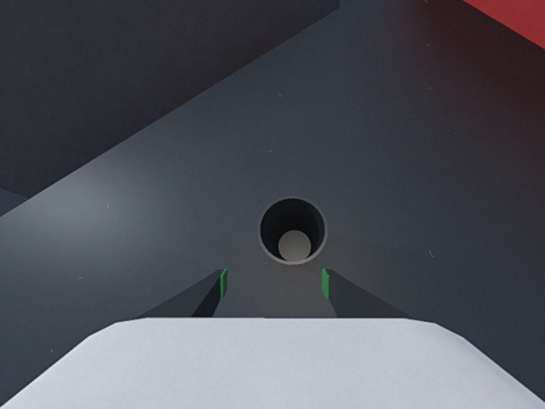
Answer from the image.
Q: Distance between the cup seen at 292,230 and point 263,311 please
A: 11.1cm
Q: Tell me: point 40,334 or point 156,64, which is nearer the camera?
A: point 40,334
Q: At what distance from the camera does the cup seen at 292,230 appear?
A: 35.2cm
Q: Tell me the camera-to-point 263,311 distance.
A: 32.5cm
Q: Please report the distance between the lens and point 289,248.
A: 34.4cm
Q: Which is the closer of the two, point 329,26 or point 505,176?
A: point 505,176
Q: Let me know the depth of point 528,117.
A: 37.5cm
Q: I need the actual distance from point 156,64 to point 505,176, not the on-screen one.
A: 67.0cm
